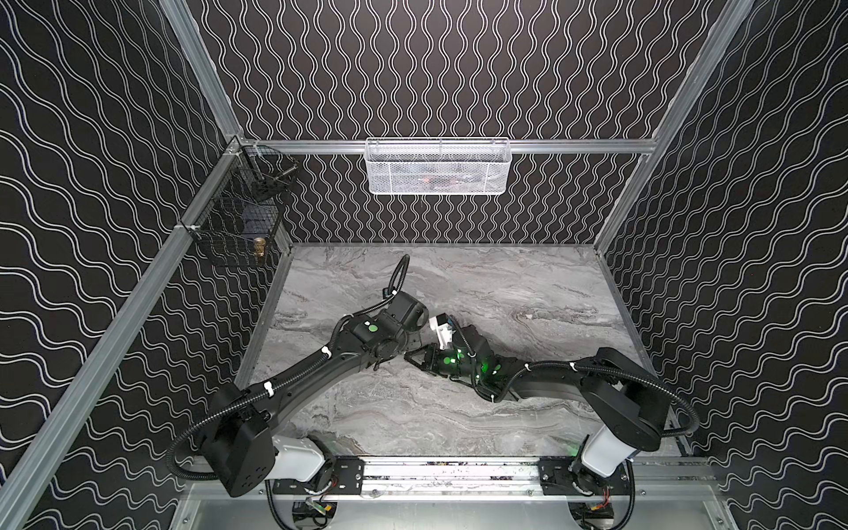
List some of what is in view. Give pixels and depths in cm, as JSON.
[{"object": "items in white basket", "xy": [435, 183], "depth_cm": 90.8}, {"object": "aluminium base rail", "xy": [453, 475], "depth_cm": 76.9}]
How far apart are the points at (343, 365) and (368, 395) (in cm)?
41.0
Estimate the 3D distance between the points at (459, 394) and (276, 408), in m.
0.551
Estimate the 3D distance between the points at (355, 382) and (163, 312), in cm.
46.5
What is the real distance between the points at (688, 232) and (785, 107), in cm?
30.1
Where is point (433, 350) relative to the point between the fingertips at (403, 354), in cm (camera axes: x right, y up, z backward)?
7.0, 2.7, 8.3
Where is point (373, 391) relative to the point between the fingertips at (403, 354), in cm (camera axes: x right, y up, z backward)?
-8.5, -11.6, -7.0
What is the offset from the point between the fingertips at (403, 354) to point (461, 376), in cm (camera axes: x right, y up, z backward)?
13.3, -2.6, 9.3
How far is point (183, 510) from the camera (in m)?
0.719
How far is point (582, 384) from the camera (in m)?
0.497
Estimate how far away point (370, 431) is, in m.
0.826
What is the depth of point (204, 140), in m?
0.818
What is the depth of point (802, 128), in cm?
57.0
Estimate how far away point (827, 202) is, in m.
0.534
